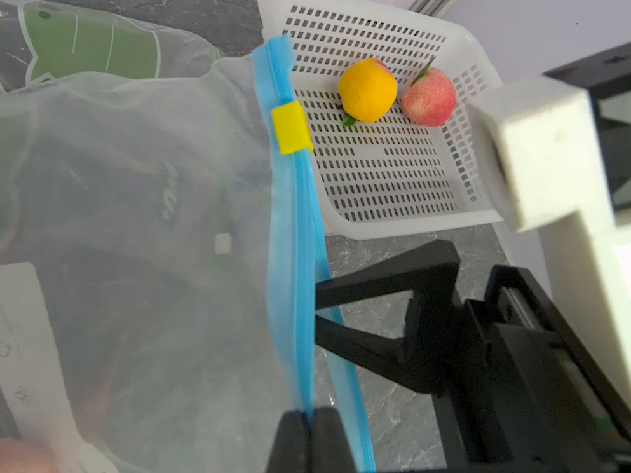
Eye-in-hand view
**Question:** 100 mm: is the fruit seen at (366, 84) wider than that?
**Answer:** no

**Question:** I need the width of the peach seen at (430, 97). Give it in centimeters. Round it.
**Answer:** 6

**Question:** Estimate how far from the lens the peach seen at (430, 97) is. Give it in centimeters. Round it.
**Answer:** 56

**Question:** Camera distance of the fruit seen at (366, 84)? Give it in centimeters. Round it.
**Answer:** 51

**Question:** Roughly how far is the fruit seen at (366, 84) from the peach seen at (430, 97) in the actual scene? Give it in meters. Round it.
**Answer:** 0.11

